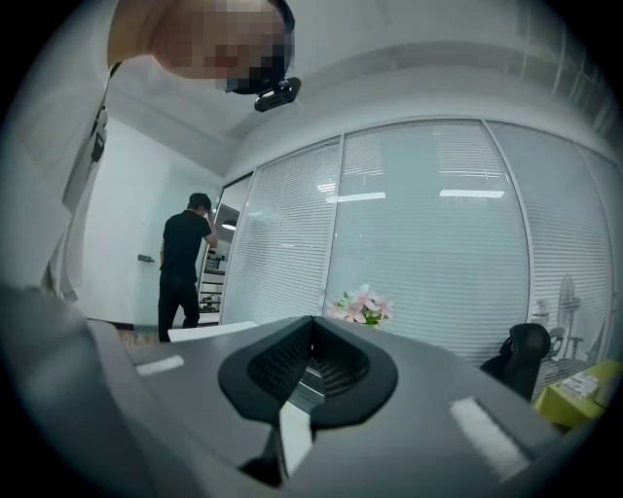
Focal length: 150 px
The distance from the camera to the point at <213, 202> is 2.14 m.
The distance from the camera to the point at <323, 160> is 1.09 m.
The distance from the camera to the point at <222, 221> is 2.22 m.
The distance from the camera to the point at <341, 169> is 0.95 m.
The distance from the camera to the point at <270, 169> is 1.50 m.
